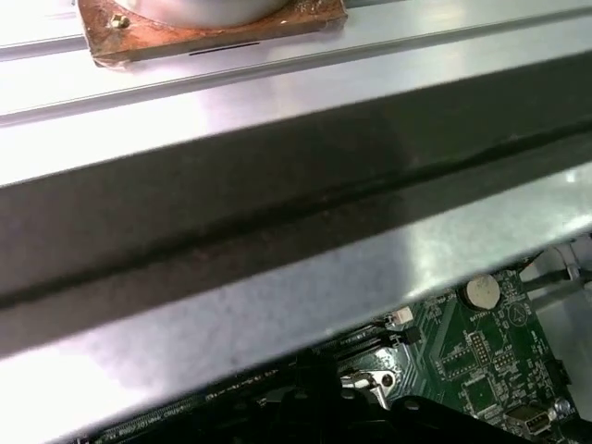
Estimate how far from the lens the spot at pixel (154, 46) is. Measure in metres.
0.206 m
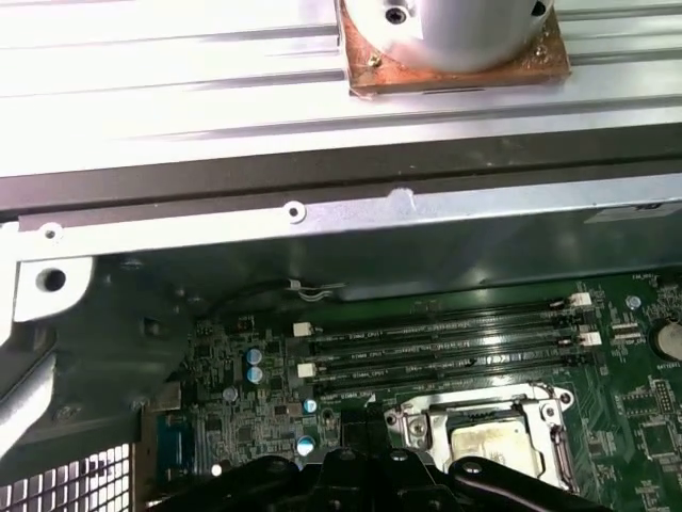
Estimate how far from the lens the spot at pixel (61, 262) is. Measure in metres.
0.087 m
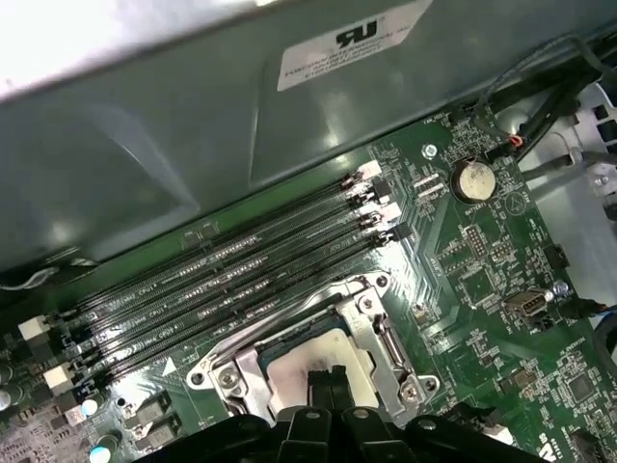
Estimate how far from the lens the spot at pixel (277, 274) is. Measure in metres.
0.174 m
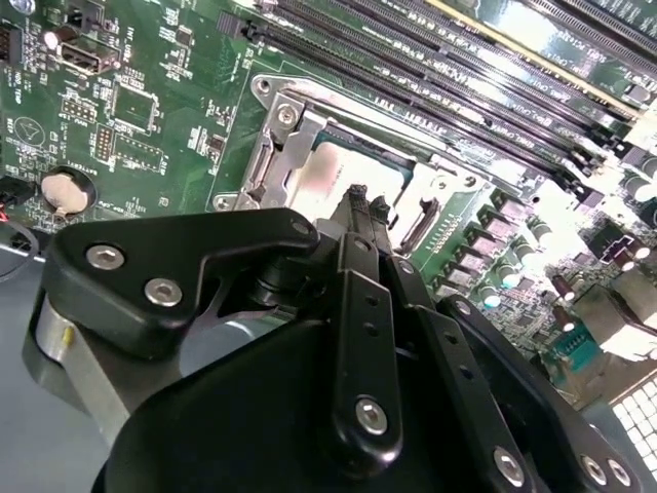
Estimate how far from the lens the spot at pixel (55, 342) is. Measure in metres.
0.073 m
